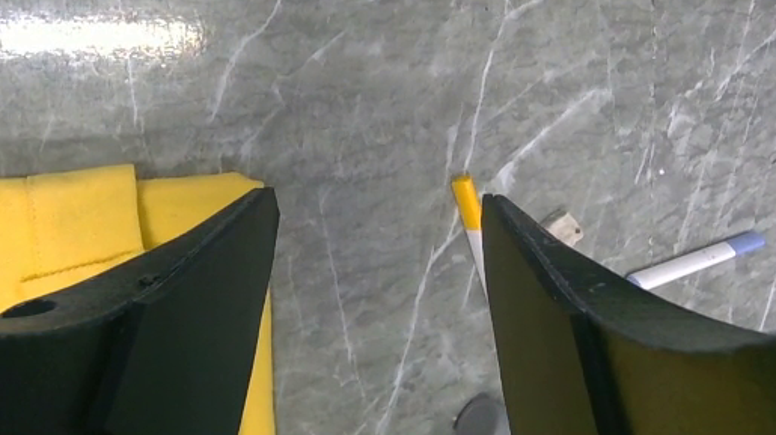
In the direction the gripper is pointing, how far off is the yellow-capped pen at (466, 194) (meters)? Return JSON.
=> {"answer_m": 0.108}
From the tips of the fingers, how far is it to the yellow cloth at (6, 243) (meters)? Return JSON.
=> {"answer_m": 0.170}
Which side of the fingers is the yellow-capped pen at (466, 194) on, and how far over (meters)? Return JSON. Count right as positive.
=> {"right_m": 0.041}
